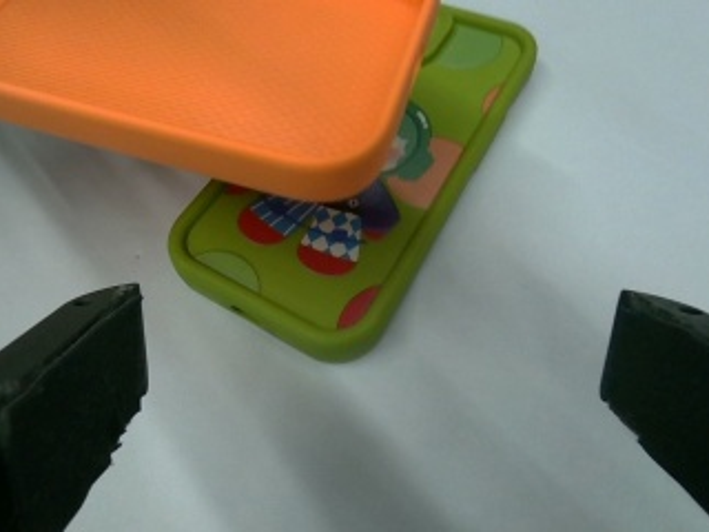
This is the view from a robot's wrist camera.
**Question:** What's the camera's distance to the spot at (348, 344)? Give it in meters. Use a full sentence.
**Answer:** The spot at (348, 344) is at a depth of 0.135 m.

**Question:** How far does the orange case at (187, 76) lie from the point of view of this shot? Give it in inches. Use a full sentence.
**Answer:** Seen from the camera, the orange case at (187, 76) lies at a depth of 4.3 in.

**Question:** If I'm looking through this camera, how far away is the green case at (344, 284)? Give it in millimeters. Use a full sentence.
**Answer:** From the viewpoint of this photo, the green case at (344, 284) is 143 mm away.

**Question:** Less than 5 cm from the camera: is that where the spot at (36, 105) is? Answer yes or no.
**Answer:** no

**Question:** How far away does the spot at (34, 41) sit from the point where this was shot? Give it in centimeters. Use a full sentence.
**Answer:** The spot at (34, 41) sits 11.5 cm from the camera.

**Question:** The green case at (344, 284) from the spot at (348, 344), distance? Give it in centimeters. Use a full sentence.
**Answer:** Going straight from the green case at (344, 284) to the spot at (348, 344) covers 1.8 cm.

